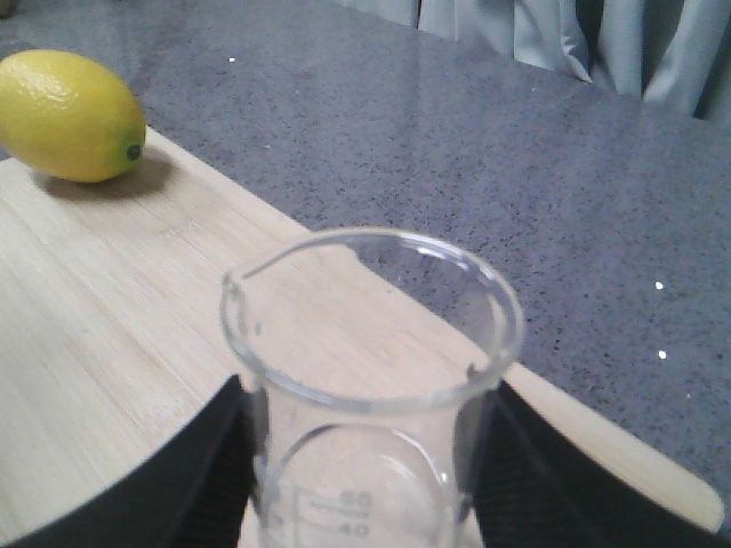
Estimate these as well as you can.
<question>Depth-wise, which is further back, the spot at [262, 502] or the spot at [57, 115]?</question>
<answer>The spot at [57, 115].</answer>
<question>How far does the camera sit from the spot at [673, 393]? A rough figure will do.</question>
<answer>23 centimetres.</answer>
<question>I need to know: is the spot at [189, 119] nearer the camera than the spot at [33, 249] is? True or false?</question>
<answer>False.</answer>
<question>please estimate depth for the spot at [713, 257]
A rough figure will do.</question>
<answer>30 centimetres.</answer>
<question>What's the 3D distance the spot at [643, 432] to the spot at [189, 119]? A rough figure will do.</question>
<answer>35 centimetres.</answer>
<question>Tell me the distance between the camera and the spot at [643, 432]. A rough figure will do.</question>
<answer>21 centimetres.</answer>
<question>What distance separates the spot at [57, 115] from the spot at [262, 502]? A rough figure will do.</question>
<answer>23 centimetres.</answer>
